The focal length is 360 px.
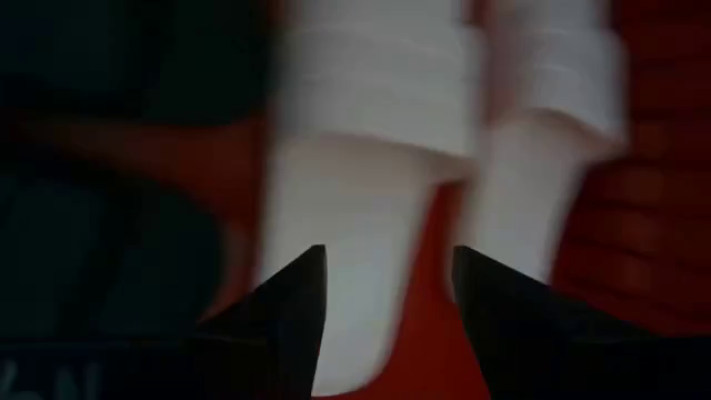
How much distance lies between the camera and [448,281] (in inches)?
9.92

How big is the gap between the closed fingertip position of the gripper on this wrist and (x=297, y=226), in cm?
7.3

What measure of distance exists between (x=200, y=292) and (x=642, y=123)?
0.299 m

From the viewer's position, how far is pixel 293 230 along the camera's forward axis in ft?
0.561

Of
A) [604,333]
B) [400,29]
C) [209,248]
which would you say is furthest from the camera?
[209,248]

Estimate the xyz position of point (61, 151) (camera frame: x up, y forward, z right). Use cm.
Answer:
(2.2, 15.1, -12.6)

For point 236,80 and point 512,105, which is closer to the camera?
point 236,80

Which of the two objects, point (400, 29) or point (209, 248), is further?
point (209, 248)

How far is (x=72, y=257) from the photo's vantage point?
0.156 m

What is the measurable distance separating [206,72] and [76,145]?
6.3 cm

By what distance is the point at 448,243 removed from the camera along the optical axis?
24.7cm

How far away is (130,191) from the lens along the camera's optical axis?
0.163 metres

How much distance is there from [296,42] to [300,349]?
132 millimetres

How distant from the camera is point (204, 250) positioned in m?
0.178

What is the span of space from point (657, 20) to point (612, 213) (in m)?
0.131

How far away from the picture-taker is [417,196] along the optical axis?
0.645ft

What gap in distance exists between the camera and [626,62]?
0.817 ft

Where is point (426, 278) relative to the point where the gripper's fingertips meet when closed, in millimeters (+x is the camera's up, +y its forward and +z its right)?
(-32, 135, 36)

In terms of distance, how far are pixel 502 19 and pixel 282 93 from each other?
152 millimetres

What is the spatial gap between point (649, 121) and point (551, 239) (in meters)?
0.101

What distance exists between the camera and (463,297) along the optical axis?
95 millimetres

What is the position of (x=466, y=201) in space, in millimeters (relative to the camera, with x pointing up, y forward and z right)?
(1, 238, 72)

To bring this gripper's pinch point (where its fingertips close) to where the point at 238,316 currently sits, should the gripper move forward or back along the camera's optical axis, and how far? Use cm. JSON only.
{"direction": "back", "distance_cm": 4.6}

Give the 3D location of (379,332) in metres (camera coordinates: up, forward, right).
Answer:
(-0.072, 0.199, 0.012)

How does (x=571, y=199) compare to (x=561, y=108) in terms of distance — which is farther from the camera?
(x=571, y=199)

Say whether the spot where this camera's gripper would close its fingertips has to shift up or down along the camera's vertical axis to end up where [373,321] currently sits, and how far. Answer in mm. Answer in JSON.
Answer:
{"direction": "down", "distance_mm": 46}

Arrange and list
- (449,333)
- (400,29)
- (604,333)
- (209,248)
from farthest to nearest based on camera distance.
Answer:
(449,333) > (209,248) > (400,29) > (604,333)
